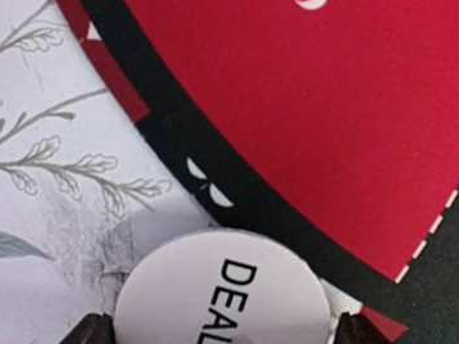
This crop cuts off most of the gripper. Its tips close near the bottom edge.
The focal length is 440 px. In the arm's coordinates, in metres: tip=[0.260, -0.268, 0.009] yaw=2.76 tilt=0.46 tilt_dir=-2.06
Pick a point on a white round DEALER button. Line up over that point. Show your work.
White round DEALER button: at (223, 316)
Going straight down, the gripper lands at: (226, 336)
Offset right in the picture ≈ -0.001 m
Offset up in the picture ≈ 0.009 m
Picture right, in the arm's axes = (cos(yaw), sin(yaw)) = (cos(2.76), sin(2.76)) = (-0.928, 0.372)
Picture up, in the arm's axes = (-sin(yaw), cos(yaw)) = (-0.372, -0.928)
Move = offset right × picture right + offset up × picture up = -0.001 × (-0.928, 0.372) + 0.009 × (-0.372, -0.928) = (-0.002, -0.009) m
Goal = tip + move = (0.260, -0.268) + (-0.002, -0.009) = (0.258, -0.277) m
Length of the move = √((-0.002)² + (-0.009)²) = 0.009 m
Lined up before moving (within 0.02 m)? 0.009 < 0.02, so yes
